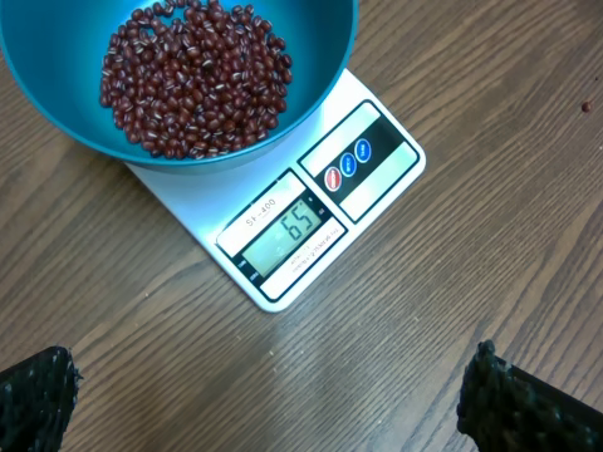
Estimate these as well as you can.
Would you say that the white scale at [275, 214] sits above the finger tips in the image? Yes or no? Yes.
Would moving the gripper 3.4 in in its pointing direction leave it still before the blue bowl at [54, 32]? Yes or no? Yes.
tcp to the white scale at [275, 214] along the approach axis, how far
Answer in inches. 6.5 in.
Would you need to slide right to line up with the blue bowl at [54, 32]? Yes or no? No.
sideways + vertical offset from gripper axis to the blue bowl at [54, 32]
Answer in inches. Left 4.6 in, up 2.8 in.
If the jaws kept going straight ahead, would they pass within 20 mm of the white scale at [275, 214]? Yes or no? No.
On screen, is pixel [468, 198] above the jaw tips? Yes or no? Yes.
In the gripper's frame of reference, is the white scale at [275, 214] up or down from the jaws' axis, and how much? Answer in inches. Down 1.3 in.
